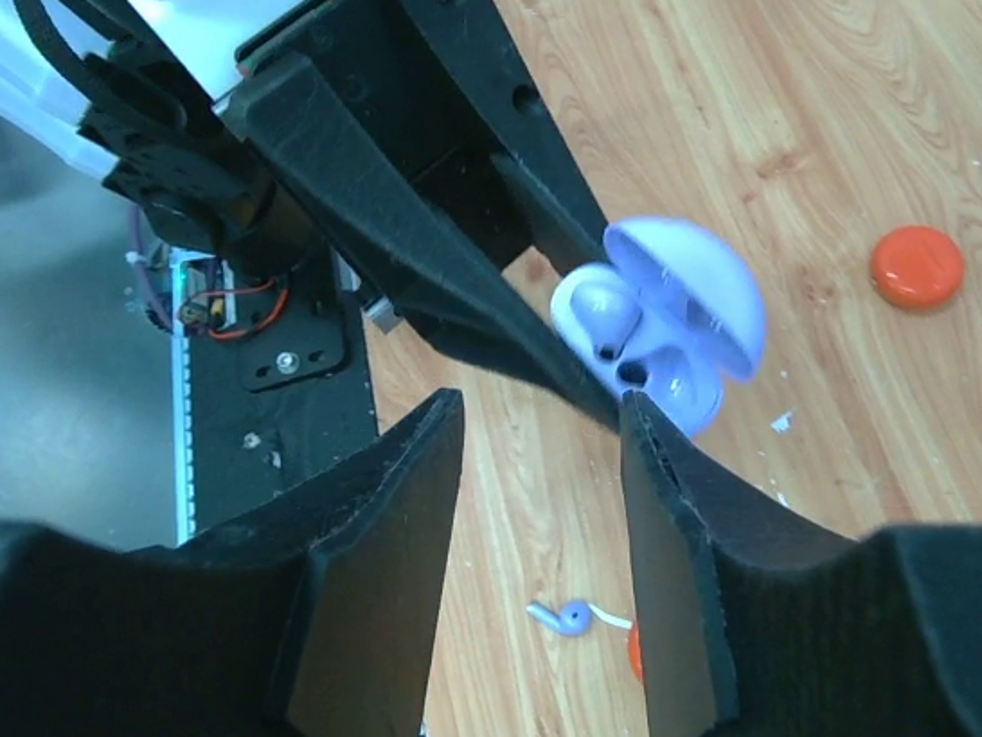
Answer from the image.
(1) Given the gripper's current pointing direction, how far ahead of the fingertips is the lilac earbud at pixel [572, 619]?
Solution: Around 1.3 in forward.
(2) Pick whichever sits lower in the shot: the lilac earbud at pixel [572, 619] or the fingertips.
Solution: In the shot, the lilac earbud at pixel [572, 619] appears lower than the fingertips.
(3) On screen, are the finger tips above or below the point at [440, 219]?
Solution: In the photo, the finger tips are below the point at [440, 219].
